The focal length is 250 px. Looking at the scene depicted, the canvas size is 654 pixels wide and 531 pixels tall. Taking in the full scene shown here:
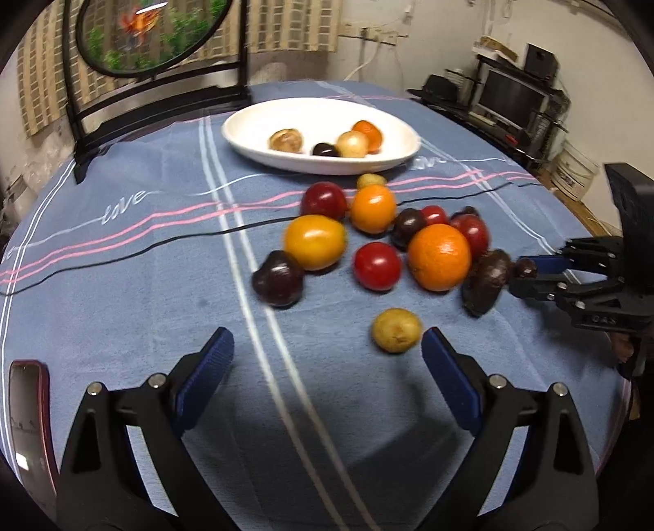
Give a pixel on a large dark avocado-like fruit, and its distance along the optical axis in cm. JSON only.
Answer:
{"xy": [486, 281], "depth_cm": 13.6}

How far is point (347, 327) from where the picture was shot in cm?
14.8

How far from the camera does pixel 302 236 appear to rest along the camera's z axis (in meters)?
0.155

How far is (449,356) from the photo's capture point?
0.278 feet

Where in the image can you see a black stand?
(155, 36)

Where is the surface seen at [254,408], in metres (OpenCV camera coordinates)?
(-0.037, 0.076, 0.109)

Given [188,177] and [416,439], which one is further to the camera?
[188,177]

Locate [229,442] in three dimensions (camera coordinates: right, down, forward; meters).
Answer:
(-0.049, 0.092, 0.093)

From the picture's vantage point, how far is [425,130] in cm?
38.2

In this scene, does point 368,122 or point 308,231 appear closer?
point 308,231

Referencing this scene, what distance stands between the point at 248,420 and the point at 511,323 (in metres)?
0.192

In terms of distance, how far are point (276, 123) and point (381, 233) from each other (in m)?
0.254

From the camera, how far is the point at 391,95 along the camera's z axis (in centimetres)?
52.8

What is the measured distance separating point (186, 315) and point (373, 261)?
124 millimetres

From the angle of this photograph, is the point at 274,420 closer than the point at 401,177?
Yes

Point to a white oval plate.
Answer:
[245, 138]

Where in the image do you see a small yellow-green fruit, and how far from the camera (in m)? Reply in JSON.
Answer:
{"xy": [396, 330], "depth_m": 0.125}

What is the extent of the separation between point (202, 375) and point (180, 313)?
7.8 cm

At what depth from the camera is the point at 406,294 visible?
0.167 meters

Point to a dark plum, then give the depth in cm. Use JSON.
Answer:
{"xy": [525, 268], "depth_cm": 16.7}

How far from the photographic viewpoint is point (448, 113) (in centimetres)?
104.8

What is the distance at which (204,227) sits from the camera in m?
0.188

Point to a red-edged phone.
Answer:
(29, 416)
